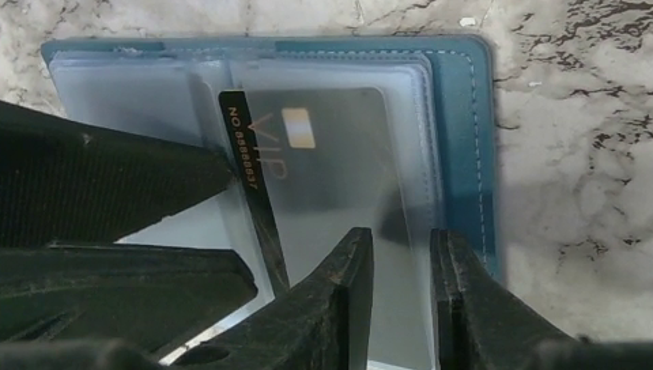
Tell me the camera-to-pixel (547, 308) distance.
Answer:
15.1 cm.
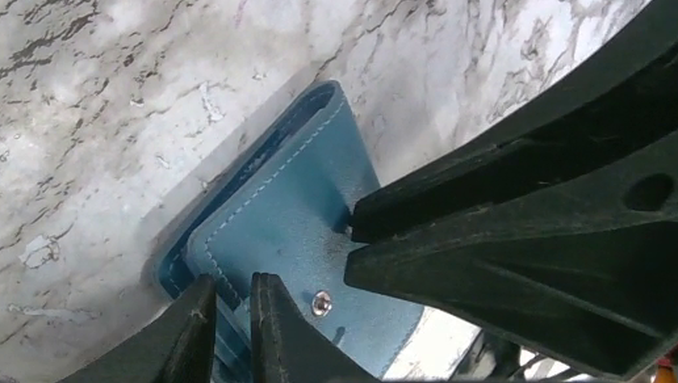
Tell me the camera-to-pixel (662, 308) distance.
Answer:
14.7 cm.
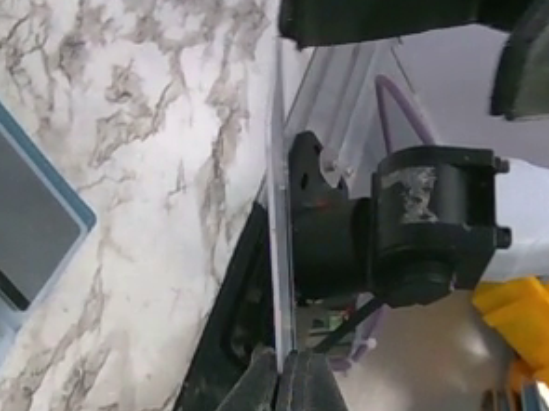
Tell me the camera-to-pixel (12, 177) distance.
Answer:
35.9 cm.
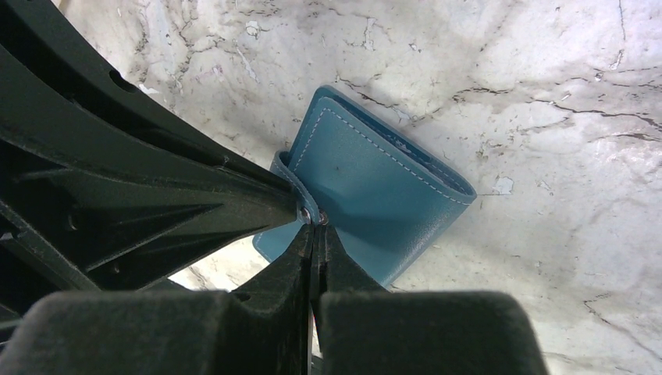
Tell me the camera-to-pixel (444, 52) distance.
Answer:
12.3 cm.
